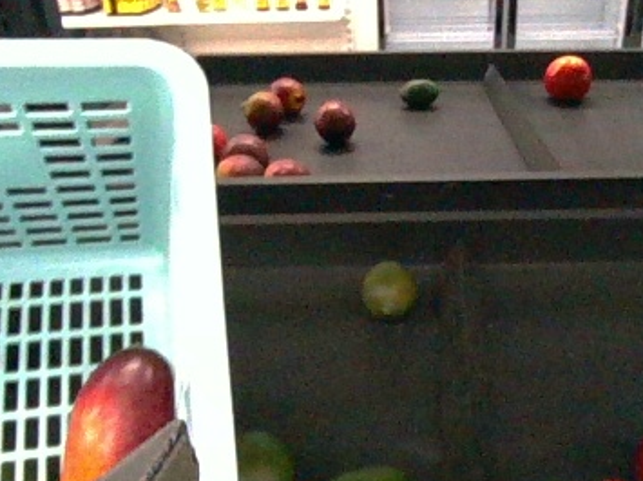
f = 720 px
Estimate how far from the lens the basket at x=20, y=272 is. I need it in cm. ~54.5 centimeters
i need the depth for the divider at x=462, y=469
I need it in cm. ~62.2 centimeters
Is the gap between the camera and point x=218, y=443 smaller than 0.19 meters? no
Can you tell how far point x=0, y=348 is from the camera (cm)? ~52.4 centimeters
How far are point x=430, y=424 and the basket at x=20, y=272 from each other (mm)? ~387 millimeters
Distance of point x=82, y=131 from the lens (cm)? ~45.4 centimeters
